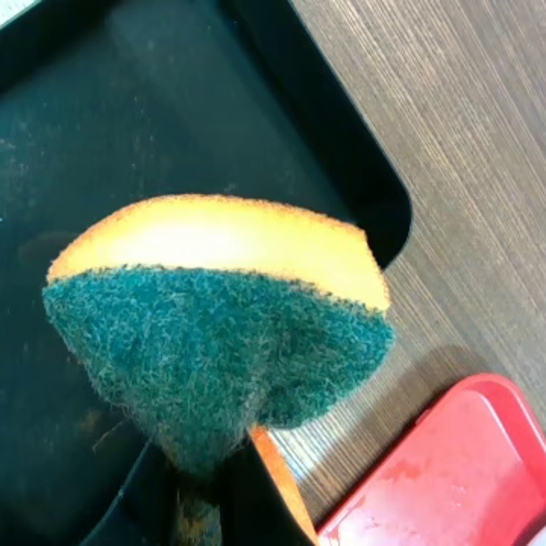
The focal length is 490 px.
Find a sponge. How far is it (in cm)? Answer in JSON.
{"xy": [217, 301], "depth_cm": 7.1}
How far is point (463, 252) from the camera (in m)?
0.325
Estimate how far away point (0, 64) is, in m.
0.204
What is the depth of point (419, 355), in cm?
31.5
